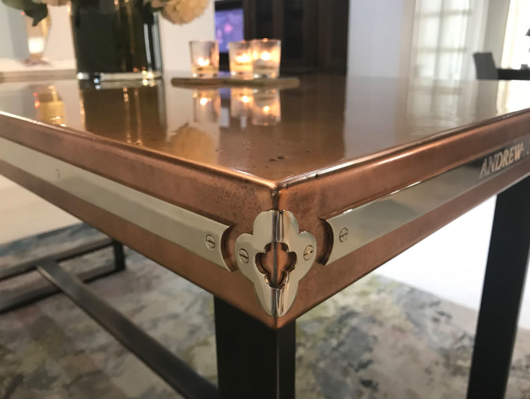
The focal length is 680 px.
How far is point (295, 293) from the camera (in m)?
0.53
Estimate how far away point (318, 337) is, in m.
1.27
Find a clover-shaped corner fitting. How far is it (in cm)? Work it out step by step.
Pixel: (260, 245)
Opposite edges: (275, 316), (276, 210)
Span in pixels = √((276 − 275)² + (316 − 210)²) = 106 px
Physical span ≈ 8.1 cm
Depth = focal length × physical span / span in pixels = 680 × 8.1 / 106 = 52.0 cm
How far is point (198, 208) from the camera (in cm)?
54.3
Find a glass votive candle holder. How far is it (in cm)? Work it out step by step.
Pixel: (266, 57)
Opposite edges: (265, 39), (266, 76)
Span in pixels = √((266 − 265)² + (76 − 39)²) = 37 px
Physical span ≈ 6.2 cm
Depth = focal length × physical span / span in pixels = 680 × 6.2 / 37 = 113.9 cm
